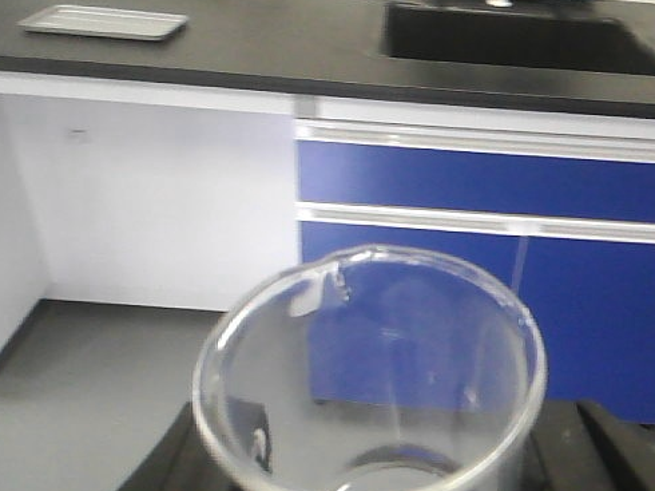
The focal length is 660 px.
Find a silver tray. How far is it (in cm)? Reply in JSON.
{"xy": [66, 20], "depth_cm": 112.9}
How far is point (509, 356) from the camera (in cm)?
11.3
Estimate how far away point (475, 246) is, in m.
1.160
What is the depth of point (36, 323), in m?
1.651
